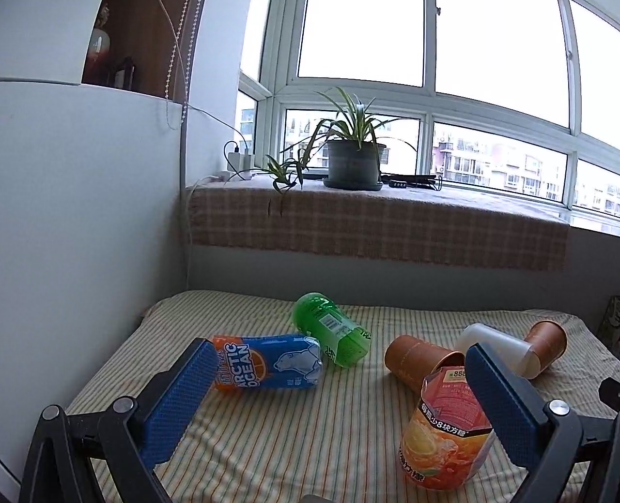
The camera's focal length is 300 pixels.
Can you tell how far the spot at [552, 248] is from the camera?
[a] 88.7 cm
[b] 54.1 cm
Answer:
b
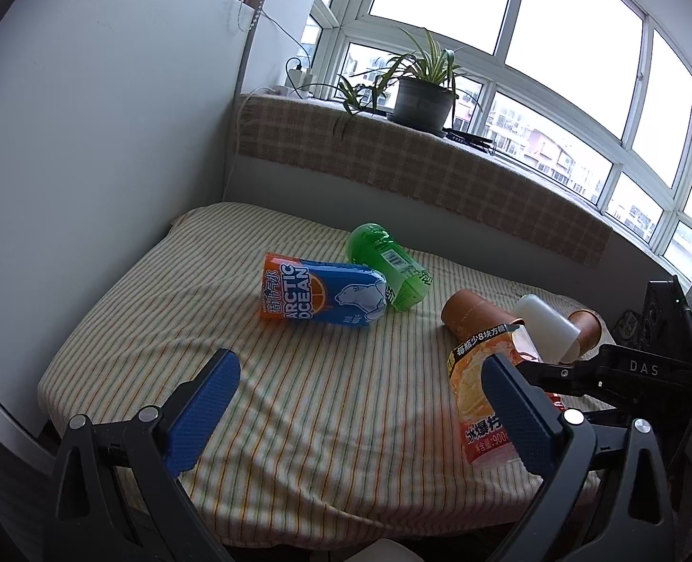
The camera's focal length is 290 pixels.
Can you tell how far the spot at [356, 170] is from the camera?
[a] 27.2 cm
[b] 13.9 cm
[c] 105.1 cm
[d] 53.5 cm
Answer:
d
